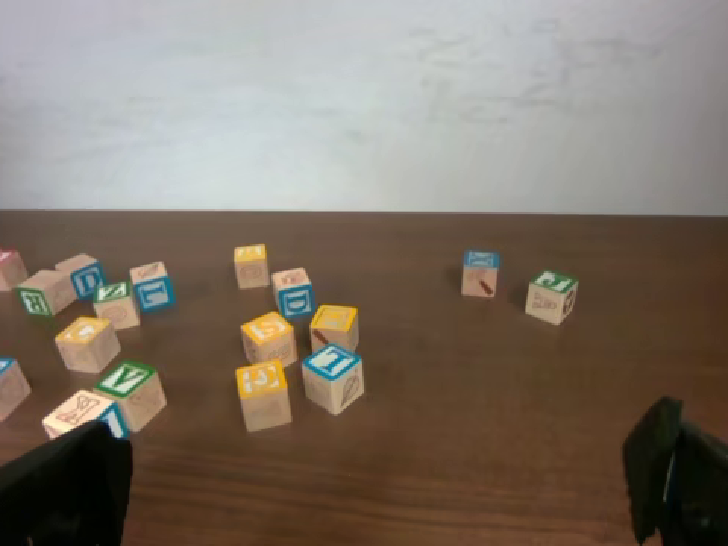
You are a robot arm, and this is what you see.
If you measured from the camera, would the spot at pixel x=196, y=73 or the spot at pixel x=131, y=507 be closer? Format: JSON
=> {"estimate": "spot at pixel x=131, y=507"}
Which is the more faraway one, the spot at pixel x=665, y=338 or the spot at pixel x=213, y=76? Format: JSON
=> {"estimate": "spot at pixel x=213, y=76"}
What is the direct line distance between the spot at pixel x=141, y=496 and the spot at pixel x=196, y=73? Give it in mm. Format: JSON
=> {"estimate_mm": 467}
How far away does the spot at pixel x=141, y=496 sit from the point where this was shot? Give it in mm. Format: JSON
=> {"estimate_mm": 281}
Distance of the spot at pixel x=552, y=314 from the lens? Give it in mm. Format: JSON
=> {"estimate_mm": 412}
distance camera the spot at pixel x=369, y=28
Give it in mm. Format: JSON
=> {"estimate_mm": 527}
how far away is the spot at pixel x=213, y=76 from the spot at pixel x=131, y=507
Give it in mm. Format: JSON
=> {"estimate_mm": 468}
